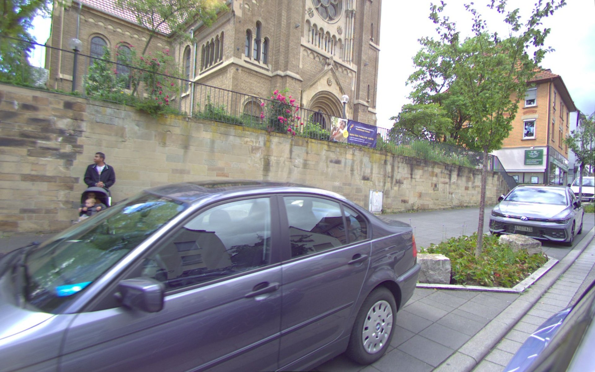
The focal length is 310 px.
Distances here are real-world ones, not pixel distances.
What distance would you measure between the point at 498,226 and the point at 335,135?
5.67 m

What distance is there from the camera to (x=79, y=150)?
22.2 ft

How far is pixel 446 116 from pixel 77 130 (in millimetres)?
23094

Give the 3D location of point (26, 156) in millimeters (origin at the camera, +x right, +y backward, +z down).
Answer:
(-5459, -6285, -507)

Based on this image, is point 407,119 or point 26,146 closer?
point 26,146

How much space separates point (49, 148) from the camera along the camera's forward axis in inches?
255

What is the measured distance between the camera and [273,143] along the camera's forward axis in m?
9.54

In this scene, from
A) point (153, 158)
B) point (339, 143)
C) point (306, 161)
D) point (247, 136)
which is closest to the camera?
point (153, 158)

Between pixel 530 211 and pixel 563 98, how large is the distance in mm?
36122

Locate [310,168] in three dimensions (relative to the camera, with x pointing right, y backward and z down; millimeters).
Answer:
(564, -10376, -453)

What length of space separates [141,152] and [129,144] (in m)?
0.30

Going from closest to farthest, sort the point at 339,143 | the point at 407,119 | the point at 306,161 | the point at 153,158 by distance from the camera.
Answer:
the point at 153,158, the point at 306,161, the point at 339,143, the point at 407,119

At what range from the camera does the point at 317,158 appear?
34.6 ft

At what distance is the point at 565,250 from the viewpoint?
22.7ft

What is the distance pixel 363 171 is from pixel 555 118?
1197 inches

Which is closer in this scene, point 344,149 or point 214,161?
point 214,161

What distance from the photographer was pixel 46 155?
6.46 meters

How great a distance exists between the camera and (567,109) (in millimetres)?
35920

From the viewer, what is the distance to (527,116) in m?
31.6

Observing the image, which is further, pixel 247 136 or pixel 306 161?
pixel 306 161

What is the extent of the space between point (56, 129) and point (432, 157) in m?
14.4

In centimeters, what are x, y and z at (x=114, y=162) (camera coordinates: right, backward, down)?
(-416, -715, -43)

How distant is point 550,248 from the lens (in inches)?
278
